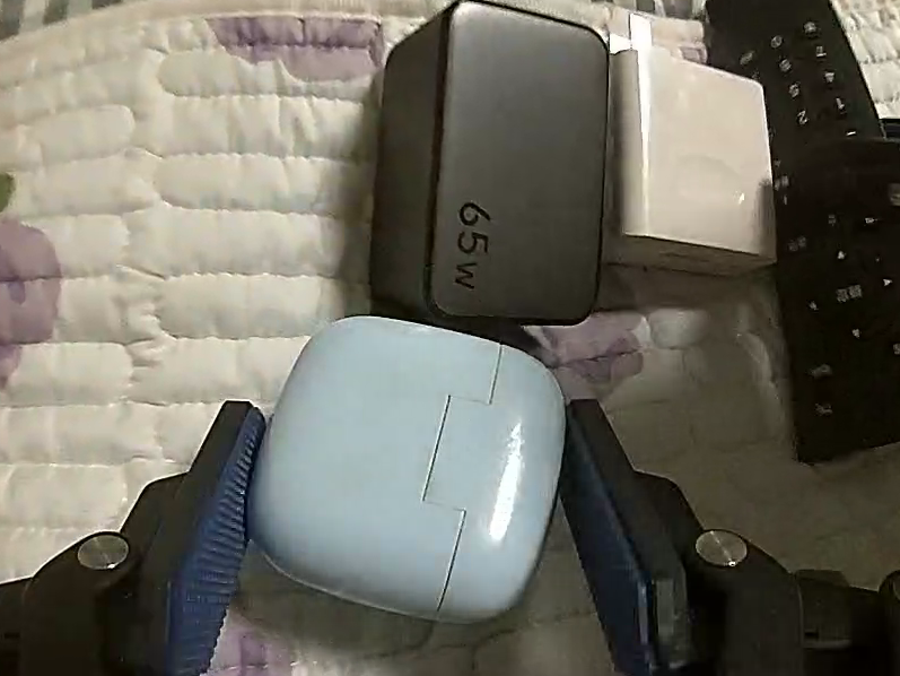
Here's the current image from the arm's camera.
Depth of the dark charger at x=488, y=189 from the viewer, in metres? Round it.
The camera is 0.13 metres from the dark charger at x=488, y=189.
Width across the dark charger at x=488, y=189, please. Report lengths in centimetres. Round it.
My estimate is 5 centimetres.
